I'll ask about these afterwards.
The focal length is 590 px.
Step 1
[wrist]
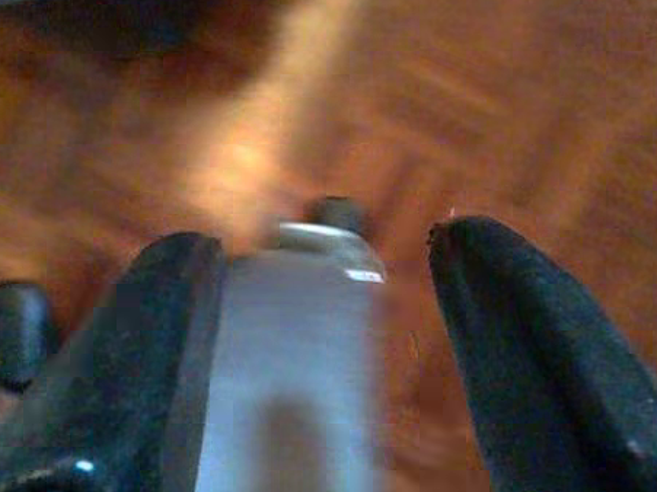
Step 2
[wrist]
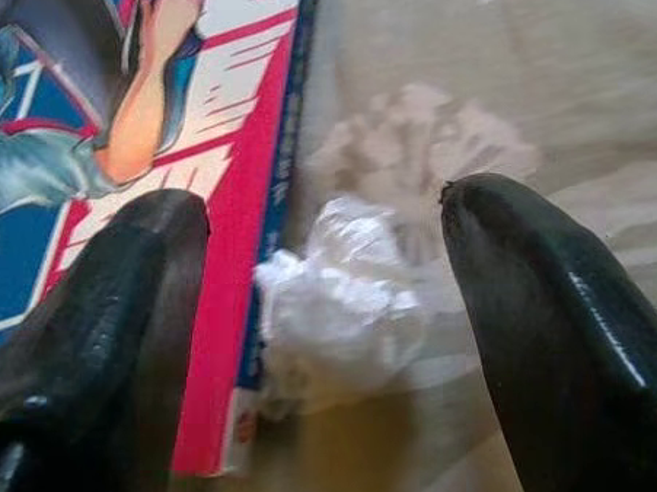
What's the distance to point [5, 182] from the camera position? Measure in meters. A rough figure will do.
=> 0.14 metres
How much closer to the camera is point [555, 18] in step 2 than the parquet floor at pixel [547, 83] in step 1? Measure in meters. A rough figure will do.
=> 0.49 metres
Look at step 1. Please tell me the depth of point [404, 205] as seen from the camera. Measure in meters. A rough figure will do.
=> 0.65 metres
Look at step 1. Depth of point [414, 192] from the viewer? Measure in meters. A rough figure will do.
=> 0.64 metres
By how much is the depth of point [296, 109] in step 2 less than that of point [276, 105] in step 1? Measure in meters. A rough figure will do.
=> 0.49 metres
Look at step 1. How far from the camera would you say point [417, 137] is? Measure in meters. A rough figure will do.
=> 0.64 metres
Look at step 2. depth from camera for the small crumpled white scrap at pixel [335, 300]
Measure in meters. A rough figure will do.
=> 0.12 metres
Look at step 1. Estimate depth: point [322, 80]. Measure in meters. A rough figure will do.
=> 0.62 metres
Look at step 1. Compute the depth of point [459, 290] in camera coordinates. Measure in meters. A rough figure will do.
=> 0.09 metres
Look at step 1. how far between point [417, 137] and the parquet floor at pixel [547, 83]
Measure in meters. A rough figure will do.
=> 0.15 metres
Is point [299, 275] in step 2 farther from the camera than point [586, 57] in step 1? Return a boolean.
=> false
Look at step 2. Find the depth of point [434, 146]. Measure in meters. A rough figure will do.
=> 0.13 metres
